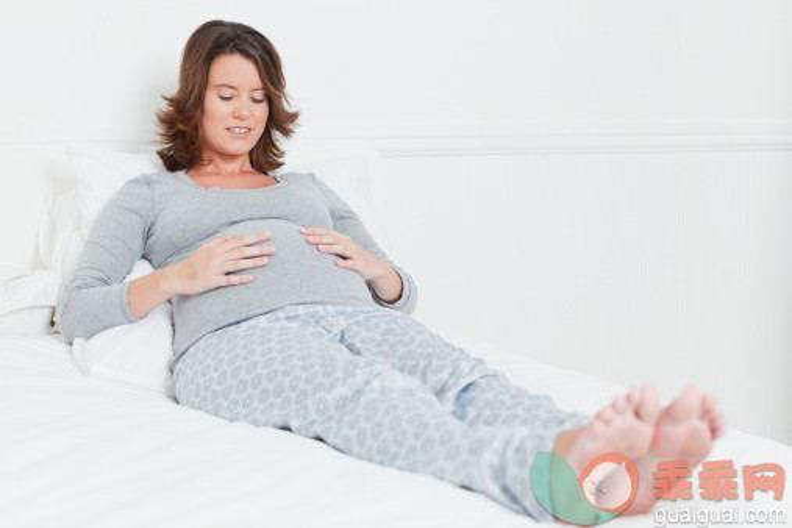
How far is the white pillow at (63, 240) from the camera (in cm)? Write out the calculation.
Edge pixels: (60, 192), (60, 281)
Real span ~ 17.4 cm
Span in pixels = 281 - 192 = 89 px
Focal length ~ 830 px
Depth = focal length * real span / span in pixels = 830 * 17.4 / 89 = 162.3 cm
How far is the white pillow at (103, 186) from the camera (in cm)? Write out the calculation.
Edge pixels: (81, 231), (159, 162)
Real span ~ 19.4 cm
Span in pixels = sqrt((159 - 81)**2 + (231 - 162)**2) = 104 px
Depth = focal length * real span / span in pixels = 830 * 19.4 / 104 = 154.8 cm
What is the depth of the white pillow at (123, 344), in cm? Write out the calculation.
Edge pixels: (141, 259), (140, 386)
Real span ~ 19.3 cm
Span in pixels = sqrt((141 - 140)**2 + (386 - 259)**2) = 127 px
Depth = focal length * real span / span in pixels = 830 * 19.3 / 127 = 126.1 cm
